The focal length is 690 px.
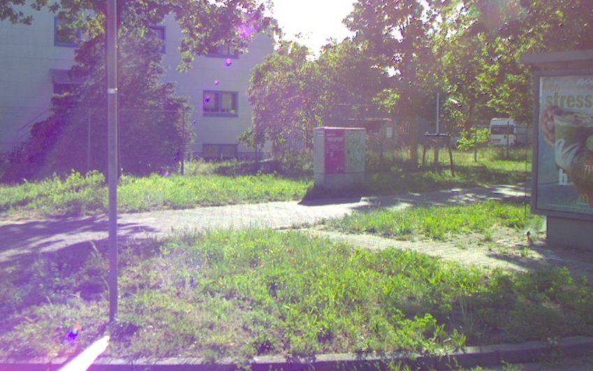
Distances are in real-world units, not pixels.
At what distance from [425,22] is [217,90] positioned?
10257mm

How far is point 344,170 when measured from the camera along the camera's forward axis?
52.8 ft

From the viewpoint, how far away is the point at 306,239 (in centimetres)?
869

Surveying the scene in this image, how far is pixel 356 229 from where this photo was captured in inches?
391

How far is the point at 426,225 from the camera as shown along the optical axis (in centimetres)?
1048

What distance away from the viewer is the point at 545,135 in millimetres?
9832

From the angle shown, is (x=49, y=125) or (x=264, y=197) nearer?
(x=264, y=197)

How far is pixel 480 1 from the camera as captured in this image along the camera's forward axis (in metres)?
16.1

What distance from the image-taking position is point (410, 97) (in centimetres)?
2847

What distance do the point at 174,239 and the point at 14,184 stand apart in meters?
6.09

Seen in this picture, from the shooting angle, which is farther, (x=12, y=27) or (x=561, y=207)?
(x=12, y=27)

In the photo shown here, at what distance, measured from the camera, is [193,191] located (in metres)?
12.5

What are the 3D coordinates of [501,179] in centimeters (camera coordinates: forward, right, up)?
(2036, 553, 22)

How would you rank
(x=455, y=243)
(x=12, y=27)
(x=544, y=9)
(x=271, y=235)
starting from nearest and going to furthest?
(x=271, y=235)
(x=455, y=243)
(x=544, y=9)
(x=12, y=27)

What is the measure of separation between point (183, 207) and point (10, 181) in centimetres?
448

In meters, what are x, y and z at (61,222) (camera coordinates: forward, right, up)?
(9.15, -3.19, -0.50)

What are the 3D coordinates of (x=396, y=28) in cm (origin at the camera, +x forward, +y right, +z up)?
(3017, 416, 646)

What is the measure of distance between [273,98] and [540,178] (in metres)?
15.8

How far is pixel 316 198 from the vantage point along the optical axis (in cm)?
1367

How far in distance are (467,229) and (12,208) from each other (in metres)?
6.52

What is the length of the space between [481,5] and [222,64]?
1891 cm

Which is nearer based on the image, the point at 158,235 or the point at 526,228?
the point at 158,235

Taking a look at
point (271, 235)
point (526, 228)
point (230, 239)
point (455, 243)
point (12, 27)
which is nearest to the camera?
point (230, 239)
